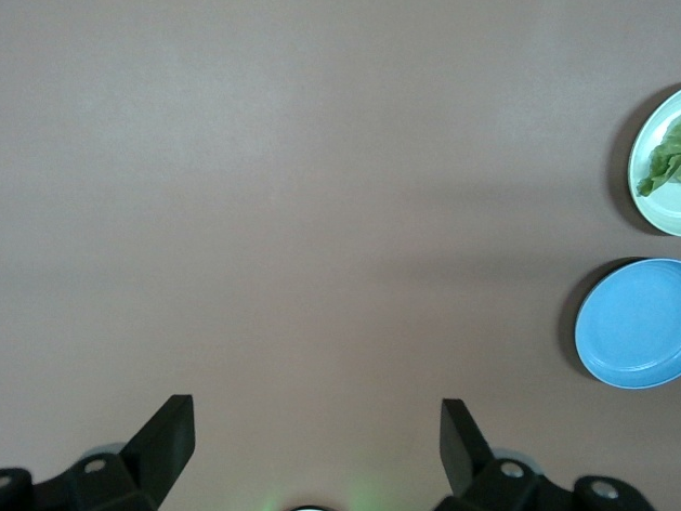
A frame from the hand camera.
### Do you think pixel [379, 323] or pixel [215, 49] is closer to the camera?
pixel [215, 49]

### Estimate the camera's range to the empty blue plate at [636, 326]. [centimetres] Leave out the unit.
59.8

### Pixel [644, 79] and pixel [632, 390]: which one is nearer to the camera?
pixel [644, 79]

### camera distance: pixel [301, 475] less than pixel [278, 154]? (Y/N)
N

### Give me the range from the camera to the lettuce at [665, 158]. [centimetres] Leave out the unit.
53.4

